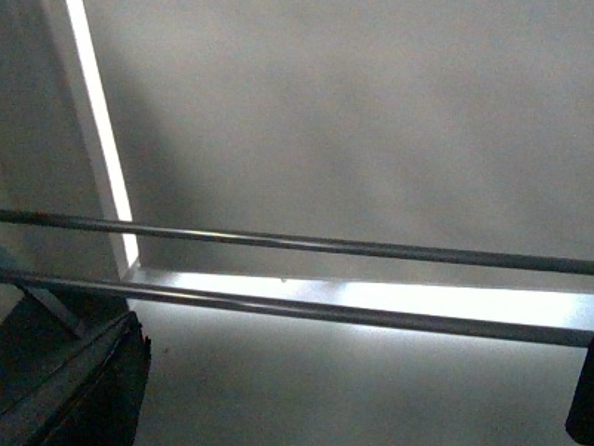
[request] Please determine how far apart the spot at pixel column 74, row 412 and the spot at pixel column 94, row 442 are. Report lengths in mm.
[reply] 7 millimeters
[request] What is the distance between the spot at pixel column 54, row 406 and the spot at pixel column 43, row 2, measured point to point (mm)?
[reply] 1437 millimeters
[request] does the spot at pixel column 74, row 412 sit further than 200 millimeters away from the lens
[reply] no
[request] Compare the depth of the spot at pixel column 54, row 406 and the spot at pixel column 61, row 49; which is closer to the camera?
[reply] the spot at pixel column 54, row 406
[request] closest to cam between the spot at pixel column 91, row 430 and the spot at pixel column 71, row 65?
[reply] the spot at pixel column 91, row 430
[request] Taking depth into account, what's the distance between the spot at pixel column 91, row 430 and the spot at pixel column 71, row 65 (mm)?
[reply] 1482 millimeters
